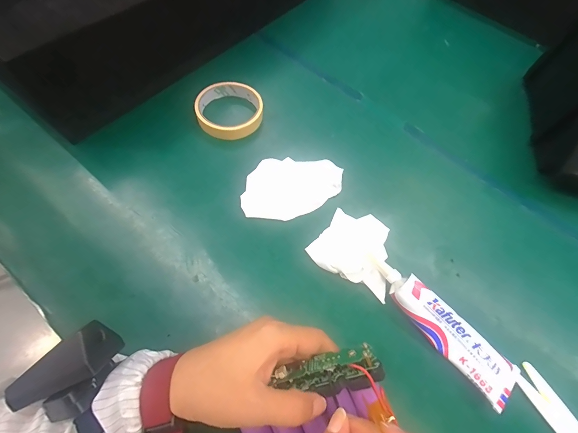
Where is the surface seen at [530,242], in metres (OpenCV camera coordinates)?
(0.288, 0.031, 0.357)

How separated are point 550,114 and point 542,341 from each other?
30.1 cm

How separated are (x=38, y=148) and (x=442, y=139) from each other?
1.720 feet

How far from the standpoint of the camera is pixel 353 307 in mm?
308

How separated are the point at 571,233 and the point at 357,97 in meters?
0.33

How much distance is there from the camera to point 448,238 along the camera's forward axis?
0.35 m

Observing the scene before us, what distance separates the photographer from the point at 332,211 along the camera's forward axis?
0.36 m

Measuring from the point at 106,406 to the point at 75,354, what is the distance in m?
0.04

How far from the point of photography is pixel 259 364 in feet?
0.65

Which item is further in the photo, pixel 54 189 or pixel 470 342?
pixel 54 189

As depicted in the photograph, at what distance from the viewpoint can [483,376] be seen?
0.889 feet

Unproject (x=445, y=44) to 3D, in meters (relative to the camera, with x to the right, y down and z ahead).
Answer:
(0.274, -0.302, 0.523)

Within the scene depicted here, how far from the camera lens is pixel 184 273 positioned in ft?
1.02

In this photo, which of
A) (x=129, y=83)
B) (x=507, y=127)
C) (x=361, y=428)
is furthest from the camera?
(x=507, y=127)

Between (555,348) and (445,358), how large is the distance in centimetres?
12.3

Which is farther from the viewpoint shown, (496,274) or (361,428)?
(496,274)

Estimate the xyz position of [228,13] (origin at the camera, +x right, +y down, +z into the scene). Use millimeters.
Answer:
(-88, -295, 435)

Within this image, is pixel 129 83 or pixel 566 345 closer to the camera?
pixel 566 345

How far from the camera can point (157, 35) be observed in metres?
0.37

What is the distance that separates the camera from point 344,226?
0.34 meters

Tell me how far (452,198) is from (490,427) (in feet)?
0.79

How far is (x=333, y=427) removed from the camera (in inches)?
7.58

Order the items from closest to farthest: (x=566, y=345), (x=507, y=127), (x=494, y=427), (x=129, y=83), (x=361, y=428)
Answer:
(x=361, y=428) → (x=494, y=427) → (x=566, y=345) → (x=129, y=83) → (x=507, y=127)
